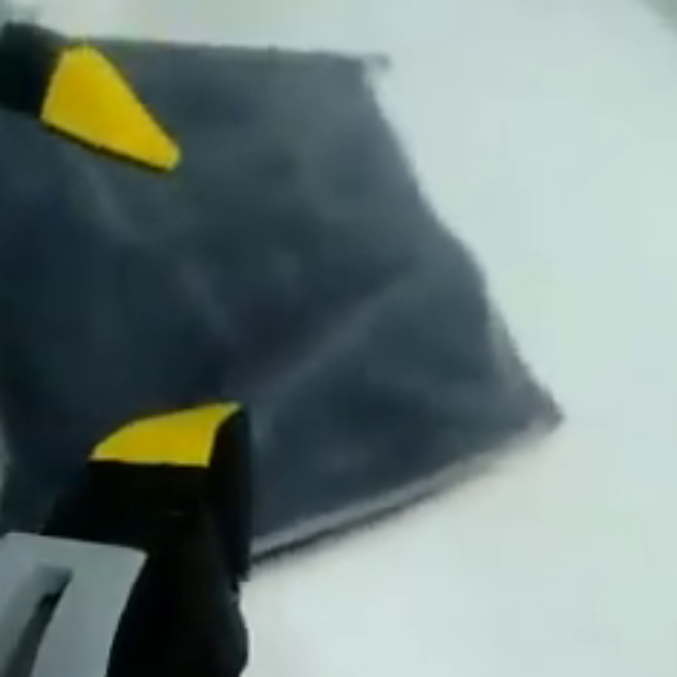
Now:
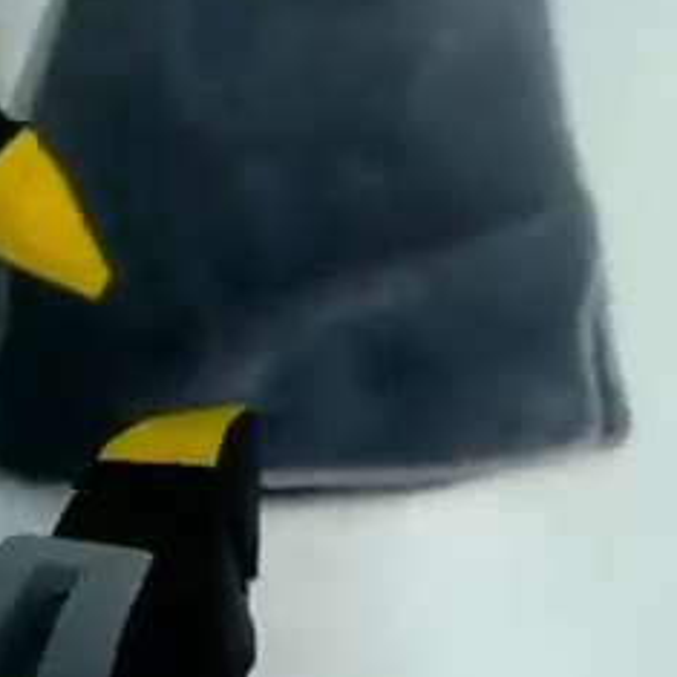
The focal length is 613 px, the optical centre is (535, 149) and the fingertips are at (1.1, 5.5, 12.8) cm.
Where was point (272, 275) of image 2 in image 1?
[235, 353]
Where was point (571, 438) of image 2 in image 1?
[522, 430]
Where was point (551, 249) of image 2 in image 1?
[449, 289]
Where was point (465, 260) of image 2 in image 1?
[383, 312]
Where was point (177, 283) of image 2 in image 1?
[153, 376]
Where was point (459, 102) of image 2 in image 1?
[334, 189]
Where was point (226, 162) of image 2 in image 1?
[169, 263]
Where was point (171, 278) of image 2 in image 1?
[146, 372]
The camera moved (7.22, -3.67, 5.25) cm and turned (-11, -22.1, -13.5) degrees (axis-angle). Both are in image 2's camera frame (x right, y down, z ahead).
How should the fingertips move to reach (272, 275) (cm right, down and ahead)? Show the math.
Same point in image 1: (235, 353)
Lens distortion: too large to triangulate
Estimated depth: about 26.5 cm
Right of the camera: about -12.4 cm
Down from the camera: about 5.9 cm
From the fingertips = (right, down, depth) - fingertips = (-12.4, 5.9, 26.5) - (1.1, 5.5, 12.8) = (-13.5, 0.4, 13.7) cm
Would the fingertips close on that exact spot? no
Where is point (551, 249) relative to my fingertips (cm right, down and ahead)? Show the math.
Same point in image 1: (449, 289)
Lens distortion: small
With the camera's turn undone = (449, 289) rotated by (11, 22.1, 13.5) degrees = (670, 174)
Parallax in x = 670 - 551 = 119 px
Pixels from centre = 670 - 535 = 135 px
Depth = (focal length * move right - pixels from centre * move ahead) / parallax = (613 * 7.22 - 135 * 5.25) / 119 = (4425.86 - 708.75) / 119 = 3717.11 / 119 = 31.2 cm
Right of the camera = (x - centre x) * depth / focal length = (551 - 535) * 31.2 / 613 = 0.8 cm
Down from the camera = (y - centre y) * depth / focal length = (249 - 149) * 31.2 / 613 = 5.1 cm
From the fingertips = (right, down, depth) - fingertips = (0.8, 5.1, 31.2) - (1.1, 5.5, 12.8) = (-0.3, -0.4, 18.4) cm
Would the fingertips close on that exact spot? no
